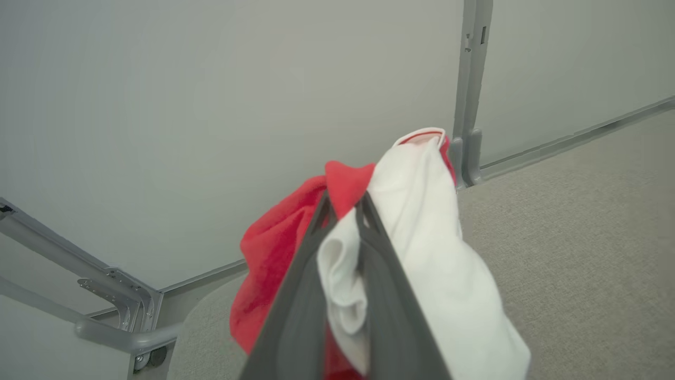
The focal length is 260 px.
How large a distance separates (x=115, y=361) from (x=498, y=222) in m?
0.85

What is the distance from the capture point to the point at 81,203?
1.716 ft

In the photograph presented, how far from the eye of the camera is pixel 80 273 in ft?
1.90

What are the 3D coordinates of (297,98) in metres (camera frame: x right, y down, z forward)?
(-0.076, -0.158, 0.494)

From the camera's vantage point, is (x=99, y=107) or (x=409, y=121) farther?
(x=409, y=121)

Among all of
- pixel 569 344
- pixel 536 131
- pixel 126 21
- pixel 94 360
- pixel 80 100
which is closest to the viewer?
pixel 569 344

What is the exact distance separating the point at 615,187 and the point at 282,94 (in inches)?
21.79

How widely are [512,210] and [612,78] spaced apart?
0.65 metres

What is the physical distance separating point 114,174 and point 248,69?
1.147 ft

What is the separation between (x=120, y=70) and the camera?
39.5cm

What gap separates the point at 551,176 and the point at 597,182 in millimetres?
61

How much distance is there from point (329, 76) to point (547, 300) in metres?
0.46

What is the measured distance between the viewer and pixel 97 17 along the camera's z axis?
34.6 cm

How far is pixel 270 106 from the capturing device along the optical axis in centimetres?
49.2

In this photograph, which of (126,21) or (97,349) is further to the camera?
(97,349)

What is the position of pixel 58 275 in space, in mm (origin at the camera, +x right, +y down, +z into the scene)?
(-603, 206, 523)

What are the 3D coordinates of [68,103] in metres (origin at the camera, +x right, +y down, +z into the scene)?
(-0.443, -0.129, 0.403)

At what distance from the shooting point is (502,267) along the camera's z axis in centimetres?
30.8

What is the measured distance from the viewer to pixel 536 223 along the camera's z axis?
347 millimetres

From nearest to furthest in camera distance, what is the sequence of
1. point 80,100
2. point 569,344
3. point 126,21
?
point 569,344 → point 126,21 → point 80,100

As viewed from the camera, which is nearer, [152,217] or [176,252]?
[152,217]

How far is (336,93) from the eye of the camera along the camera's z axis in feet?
1.66

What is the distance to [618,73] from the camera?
2.123ft
